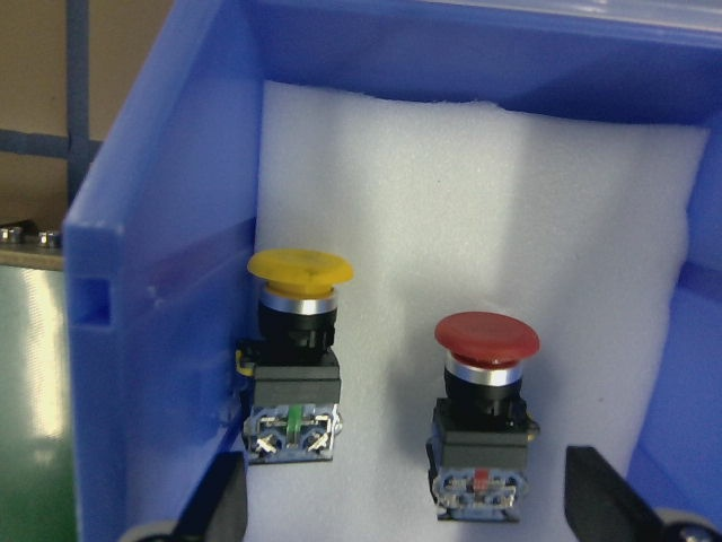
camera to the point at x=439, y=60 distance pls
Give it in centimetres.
18.4

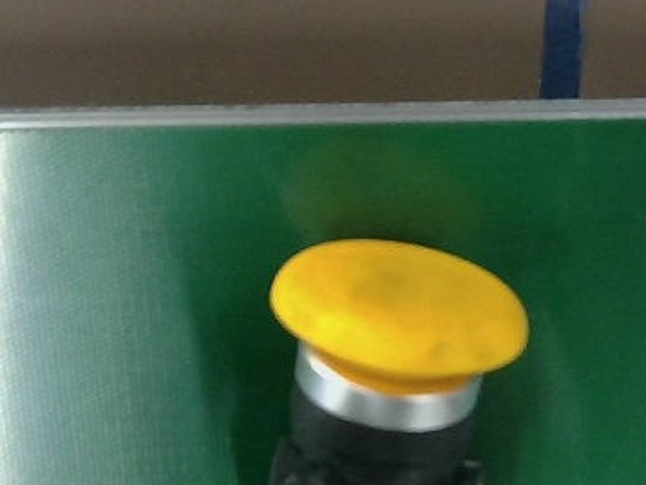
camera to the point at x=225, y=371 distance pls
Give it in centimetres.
15.2

